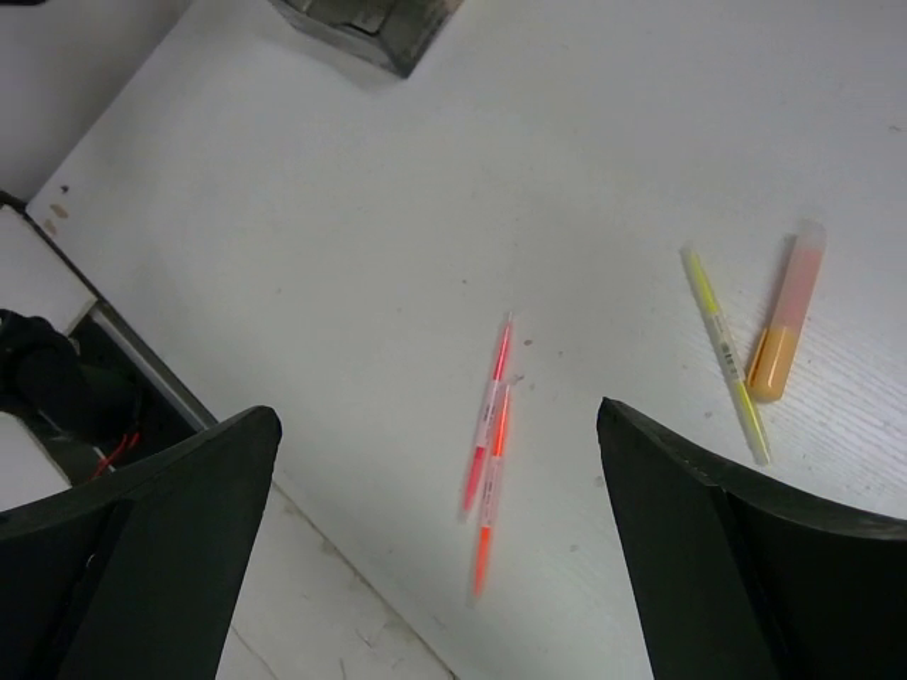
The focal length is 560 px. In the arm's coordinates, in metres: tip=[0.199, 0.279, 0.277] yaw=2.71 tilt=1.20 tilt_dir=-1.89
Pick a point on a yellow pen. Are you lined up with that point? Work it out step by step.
Yellow pen: pixel (719, 333)
Where the gripper would land if it went straight down: (551, 482)
Error right in the picture ≈ 0.117 m
Error up in the picture ≈ 0.092 m
Picture right, in the arm's axes = (cos(yaw), sin(yaw)) = (cos(2.71), sin(2.71)) = (-0.908, 0.418)
Picture up, in the arm's axes = (-sin(yaw), cos(yaw)) = (-0.418, -0.908)
Move = error right · picture right + error up · picture up = 0.117 · (-0.908, 0.418) + 0.092 · (-0.418, -0.908) = (-0.145, -0.035) m
Target = tip + move = (0.199, 0.279) + (-0.145, -0.035) = (0.054, 0.244) m
Distance to move = √((-0.145)² + (-0.035)²) = 0.149 m
Lined up (within 0.02 m)? 0.149 ≥ 0.02, so no
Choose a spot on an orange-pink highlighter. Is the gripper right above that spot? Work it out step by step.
Orange-pink highlighter: pixel (773, 361)
Where the gripper would land if it went straight down: (551, 482)
Error right in the picture ≈ 0.143 m
Error up in the picture ≈ 0.067 m
Picture right, in the arm's axes = (cos(yaw), sin(yaw)) = (cos(2.71), sin(2.71)) = (-0.908, 0.418)
Picture up, in the arm's axes = (-sin(yaw), cos(yaw)) = (-0.418, -0.908)
Move = error right · picture right + error up · picture up = 0.143 · (-0.908, 0.418) + 0.067 · (-0.418, -0.908) = (-0.158, -0.001) m
Target = tip + move = (0.199, 0.279) + (-0.158, -0.001) = (0.041, 0.278) m
Distance to move = √((-0.158)² + (-0.001)²) = 0.158 m
Lined up (within 0.02 m)? 0.158 ≥ 0.02, so no
